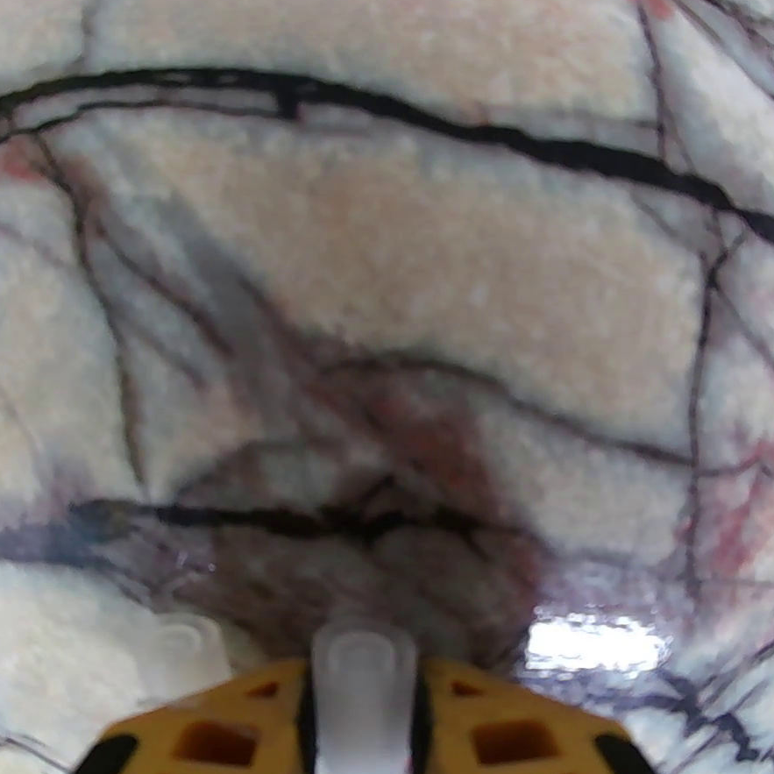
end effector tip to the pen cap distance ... 1.6 centimetres
